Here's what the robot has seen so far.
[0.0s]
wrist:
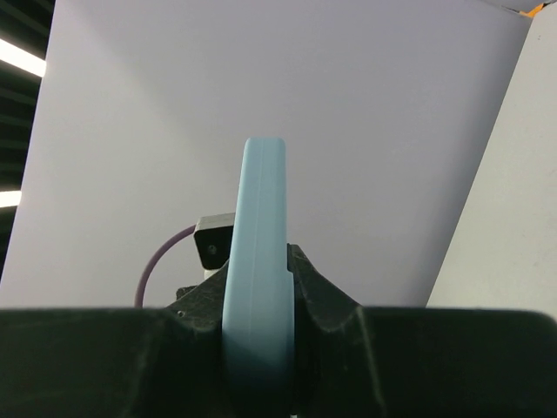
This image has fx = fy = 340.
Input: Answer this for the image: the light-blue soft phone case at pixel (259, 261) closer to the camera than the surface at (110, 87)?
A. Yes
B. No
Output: A
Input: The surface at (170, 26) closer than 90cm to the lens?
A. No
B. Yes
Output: B
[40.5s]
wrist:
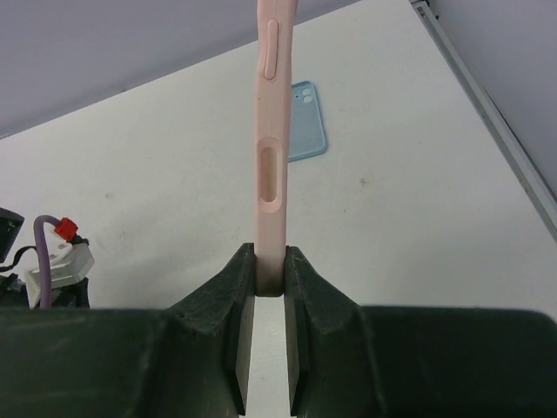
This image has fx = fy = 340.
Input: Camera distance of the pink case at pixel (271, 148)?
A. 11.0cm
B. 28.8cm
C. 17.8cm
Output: A
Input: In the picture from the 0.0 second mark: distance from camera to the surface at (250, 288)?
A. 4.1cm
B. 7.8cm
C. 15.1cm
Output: B
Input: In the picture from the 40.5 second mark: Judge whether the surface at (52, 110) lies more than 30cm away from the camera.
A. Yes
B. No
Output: A
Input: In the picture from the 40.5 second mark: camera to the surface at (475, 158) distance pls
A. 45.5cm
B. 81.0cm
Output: A
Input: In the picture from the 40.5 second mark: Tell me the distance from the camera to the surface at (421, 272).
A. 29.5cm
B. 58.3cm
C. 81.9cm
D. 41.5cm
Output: D
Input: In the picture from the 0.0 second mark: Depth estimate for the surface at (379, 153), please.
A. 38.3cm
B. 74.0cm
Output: B
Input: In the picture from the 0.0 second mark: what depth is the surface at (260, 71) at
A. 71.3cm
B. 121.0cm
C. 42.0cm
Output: A
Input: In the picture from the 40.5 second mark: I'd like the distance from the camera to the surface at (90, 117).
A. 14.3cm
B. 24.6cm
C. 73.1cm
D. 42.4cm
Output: C
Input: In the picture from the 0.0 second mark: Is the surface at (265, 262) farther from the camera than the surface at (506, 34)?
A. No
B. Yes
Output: A
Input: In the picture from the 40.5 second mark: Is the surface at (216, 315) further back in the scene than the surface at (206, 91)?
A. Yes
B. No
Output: B
